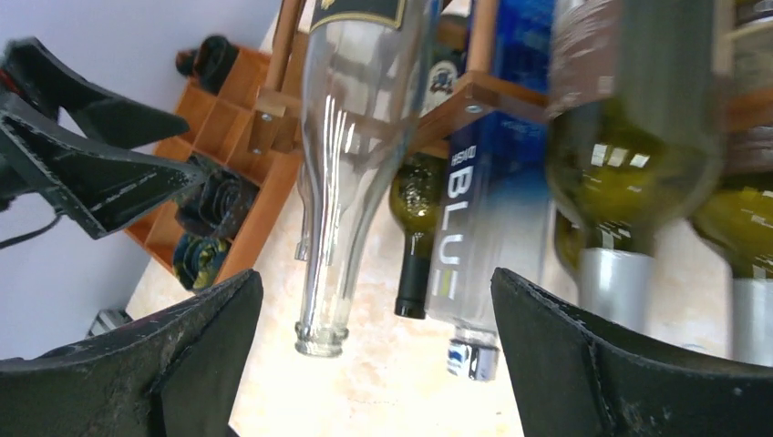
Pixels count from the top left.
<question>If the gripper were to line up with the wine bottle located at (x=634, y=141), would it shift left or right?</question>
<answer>right</answer>
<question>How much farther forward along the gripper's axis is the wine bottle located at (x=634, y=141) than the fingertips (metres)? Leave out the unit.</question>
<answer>0.053</answer>
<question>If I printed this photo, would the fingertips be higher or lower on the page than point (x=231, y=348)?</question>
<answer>higher</answer>
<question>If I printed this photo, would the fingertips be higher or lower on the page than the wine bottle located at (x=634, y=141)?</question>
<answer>lower</answer>
